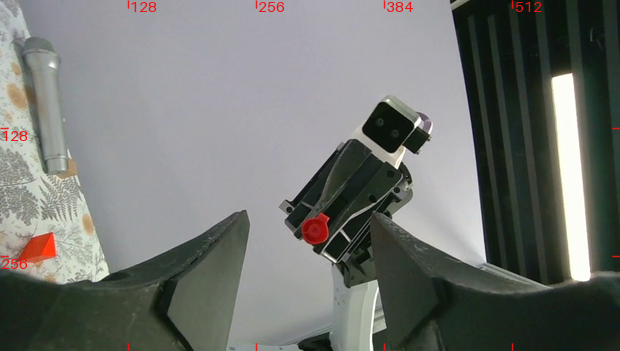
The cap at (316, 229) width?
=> 18 mm.
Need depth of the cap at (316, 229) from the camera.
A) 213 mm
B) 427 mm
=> A
